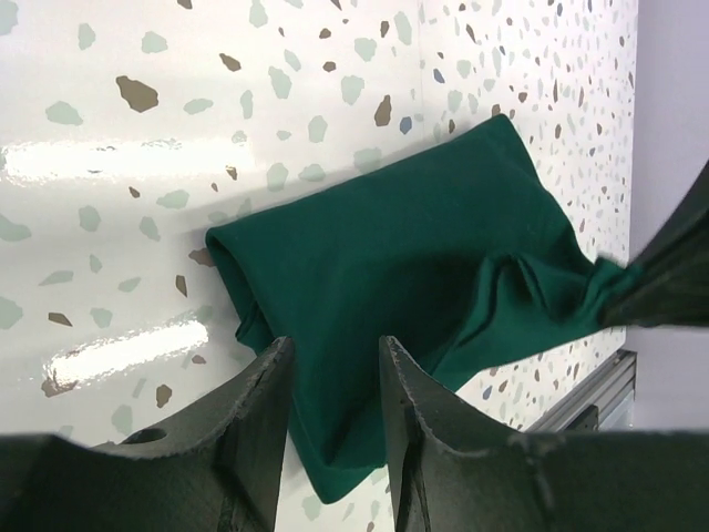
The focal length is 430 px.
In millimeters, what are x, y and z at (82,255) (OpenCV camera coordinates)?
(-132, -7, 202)

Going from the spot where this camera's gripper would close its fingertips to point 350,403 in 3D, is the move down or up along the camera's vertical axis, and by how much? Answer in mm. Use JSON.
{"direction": "down", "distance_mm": 56}

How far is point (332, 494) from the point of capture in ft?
0.926

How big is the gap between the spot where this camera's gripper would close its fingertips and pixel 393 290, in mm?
135

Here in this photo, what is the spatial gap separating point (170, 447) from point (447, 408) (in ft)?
0.164

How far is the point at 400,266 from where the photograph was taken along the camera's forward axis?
0.926 feet

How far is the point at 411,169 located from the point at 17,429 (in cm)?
26.6

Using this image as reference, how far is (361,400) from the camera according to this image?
10.32 inches

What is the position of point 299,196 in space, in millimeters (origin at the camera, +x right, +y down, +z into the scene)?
(-40, -47, 280)

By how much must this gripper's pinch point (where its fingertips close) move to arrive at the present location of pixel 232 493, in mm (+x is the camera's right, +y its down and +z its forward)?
(-12, 11, -80)

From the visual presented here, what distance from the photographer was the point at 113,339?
0.214 m

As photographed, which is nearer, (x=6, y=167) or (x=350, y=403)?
(x=6, y=167)

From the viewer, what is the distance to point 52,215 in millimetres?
193

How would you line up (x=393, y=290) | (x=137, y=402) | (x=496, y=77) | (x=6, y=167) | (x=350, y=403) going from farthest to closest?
(x=496, y=77) > (x=393, y=290) > (x=350, y=403) > (x=137, y=402) > (x=6, y=167)

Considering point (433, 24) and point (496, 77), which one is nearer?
point (433, 24)

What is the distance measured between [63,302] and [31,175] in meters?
0.058

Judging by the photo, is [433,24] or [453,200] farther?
[433,24]

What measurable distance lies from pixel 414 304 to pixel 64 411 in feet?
0.661

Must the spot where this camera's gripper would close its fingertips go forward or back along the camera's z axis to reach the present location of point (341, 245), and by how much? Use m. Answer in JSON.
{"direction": "forward", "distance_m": 0.107}

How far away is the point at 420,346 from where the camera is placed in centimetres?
28.3

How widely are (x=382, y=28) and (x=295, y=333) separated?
233 millimetres

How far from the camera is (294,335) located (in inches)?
8.96

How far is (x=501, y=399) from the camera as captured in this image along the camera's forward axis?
1.586 feet

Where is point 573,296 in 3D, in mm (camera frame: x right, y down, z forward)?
(124, 16, 251)

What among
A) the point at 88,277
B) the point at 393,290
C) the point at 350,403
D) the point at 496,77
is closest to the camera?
the point at 88,277

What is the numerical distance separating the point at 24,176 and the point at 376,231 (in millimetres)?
179

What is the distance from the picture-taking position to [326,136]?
11.40 inches
